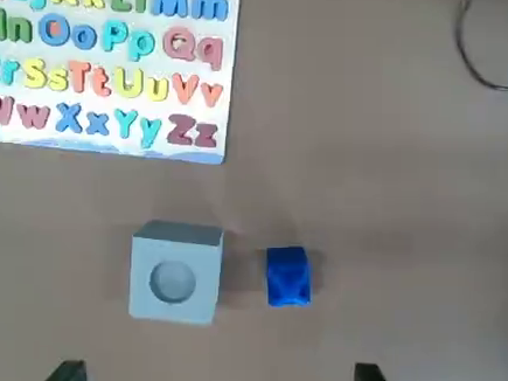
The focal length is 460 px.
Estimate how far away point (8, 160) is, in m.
0.53
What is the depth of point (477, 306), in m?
0.56
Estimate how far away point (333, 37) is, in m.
0.49
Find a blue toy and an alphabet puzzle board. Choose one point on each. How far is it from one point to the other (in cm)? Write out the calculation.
Blue toy: at (287, 265), depth: about 49.3 cm
Alphabet puzzle board: at (101, 35), depth: about 49.5 cm
Difference across the image: about 32.5 cm
Depth difference = 49.5 - 49.3 = 0.2 cm
Distance = sqrt(difference across the image^2 + depth difference^2) = sqrt(32.5^2 + 0.2^2) = 32.5 cm
